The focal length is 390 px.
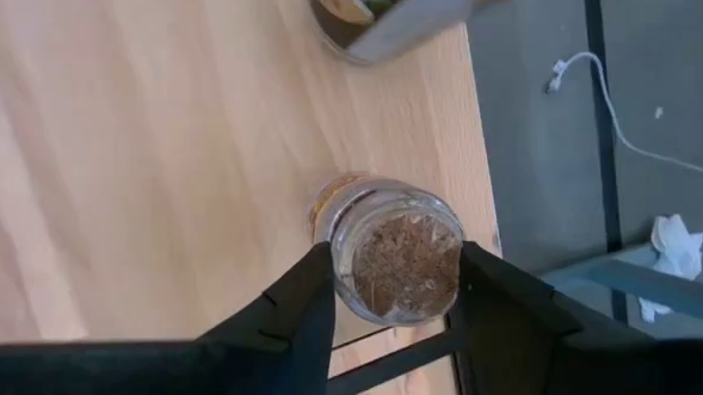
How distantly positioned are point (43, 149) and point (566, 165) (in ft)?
4.55

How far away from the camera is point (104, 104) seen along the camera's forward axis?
151 millimetres

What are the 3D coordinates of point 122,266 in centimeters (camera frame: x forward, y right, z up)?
(15.9, -9.3, -2.8)

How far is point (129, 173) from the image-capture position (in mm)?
156

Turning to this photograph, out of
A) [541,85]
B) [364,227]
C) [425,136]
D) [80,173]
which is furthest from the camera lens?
[541,85]

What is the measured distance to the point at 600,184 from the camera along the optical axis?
1.31 metres

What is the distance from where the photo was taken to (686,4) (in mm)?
1335

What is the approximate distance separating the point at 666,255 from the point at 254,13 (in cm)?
167.8

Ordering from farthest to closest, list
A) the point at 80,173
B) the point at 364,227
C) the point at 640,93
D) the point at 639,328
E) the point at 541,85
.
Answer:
1. the point at 639,328
2. the point at 640,93
3. the point at 541,85
4. the point at 80,173
5. the point at 364,227

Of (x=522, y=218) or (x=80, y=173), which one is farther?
(x=522, y=218)

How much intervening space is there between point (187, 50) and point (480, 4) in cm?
11.6

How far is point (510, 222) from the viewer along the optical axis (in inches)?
48.19

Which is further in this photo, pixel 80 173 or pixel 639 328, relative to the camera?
pixel 639 328

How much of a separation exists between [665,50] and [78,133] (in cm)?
174.8

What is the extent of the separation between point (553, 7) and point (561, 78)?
8.36 inches

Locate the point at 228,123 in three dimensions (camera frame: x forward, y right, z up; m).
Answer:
(0.165, -0.052, 0.031)

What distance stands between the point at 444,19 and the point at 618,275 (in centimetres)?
138.1

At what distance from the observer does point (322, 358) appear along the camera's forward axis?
8.6 cm

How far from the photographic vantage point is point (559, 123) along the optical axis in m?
1.24

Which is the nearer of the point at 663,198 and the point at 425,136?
the point at 425,136

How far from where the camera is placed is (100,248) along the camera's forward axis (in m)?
0.16

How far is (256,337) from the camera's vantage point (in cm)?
5.9

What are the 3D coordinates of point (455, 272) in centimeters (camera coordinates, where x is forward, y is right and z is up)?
(10.2, 2.7, -2.0)
